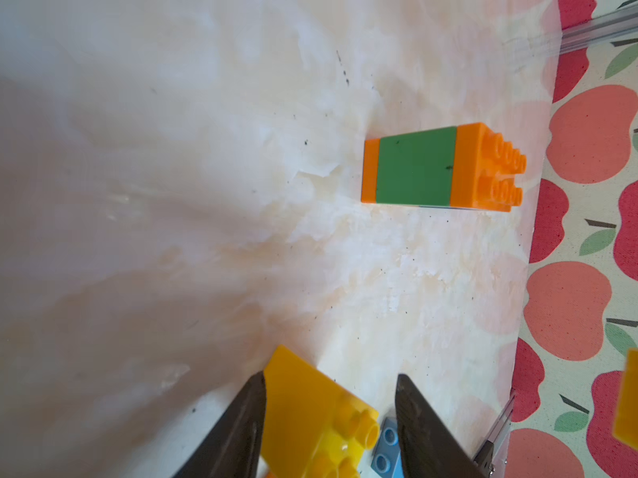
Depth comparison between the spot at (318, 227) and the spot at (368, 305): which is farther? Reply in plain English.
I'd go with the spot at (368, 305).
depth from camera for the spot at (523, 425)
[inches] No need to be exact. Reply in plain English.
Somewhere near 23in.
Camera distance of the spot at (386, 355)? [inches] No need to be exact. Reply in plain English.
7in from the camera.
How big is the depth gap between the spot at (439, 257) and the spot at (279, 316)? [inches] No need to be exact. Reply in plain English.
I'd say 4in.
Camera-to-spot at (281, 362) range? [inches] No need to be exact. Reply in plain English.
About 4in.
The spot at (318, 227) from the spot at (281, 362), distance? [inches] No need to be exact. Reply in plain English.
Just about 2in.
